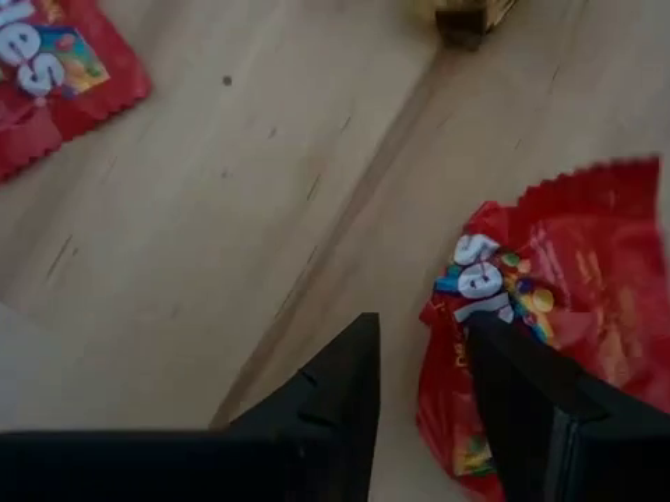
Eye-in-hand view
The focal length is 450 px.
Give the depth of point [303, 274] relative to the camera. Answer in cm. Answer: ~12.2 cm
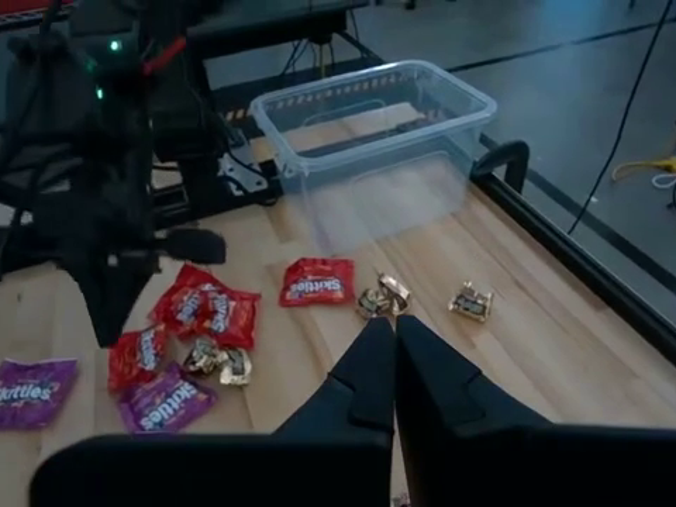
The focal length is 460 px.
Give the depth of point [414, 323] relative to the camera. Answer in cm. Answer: ~10.0 cm
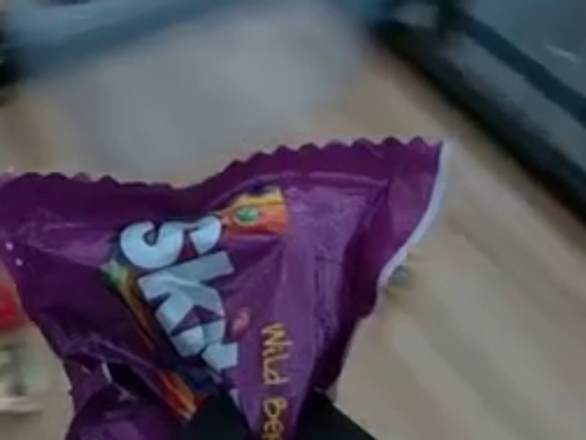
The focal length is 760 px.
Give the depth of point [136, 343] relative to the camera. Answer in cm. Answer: ~10.4 cm
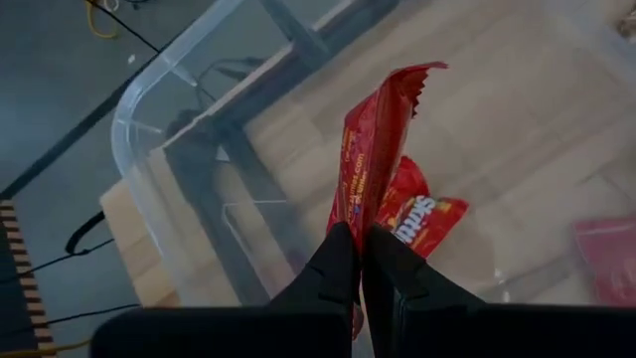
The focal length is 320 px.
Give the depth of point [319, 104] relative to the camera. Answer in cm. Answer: ~29.4 cm
